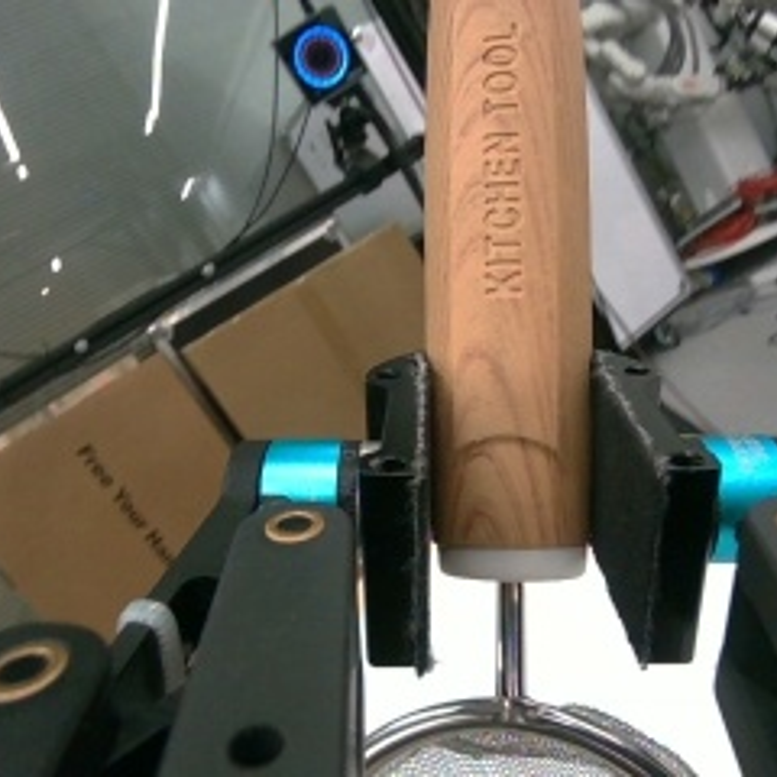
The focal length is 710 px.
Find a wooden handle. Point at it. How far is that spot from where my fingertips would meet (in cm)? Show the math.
Where the fingertips would meet: pixel (489, 429), depth ≈ 11.2 cm
Wooden handle: pixel (506, 215), depth ≈ 11.1 cm
Ahead = object depth - fingertip depth = 11.1 - 11.2 = -0.1 cm
Right of the fingertips ≈ 0.3 cm
Down from the fingertips ≈ -3.4 cm
Distance = √(ahead² + right² + down²) = √((-0.1)² + 0.3² + (-3.4)²) = 3.4 cm
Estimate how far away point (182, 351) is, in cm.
205.5
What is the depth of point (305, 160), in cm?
261.5
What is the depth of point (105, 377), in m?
1.976
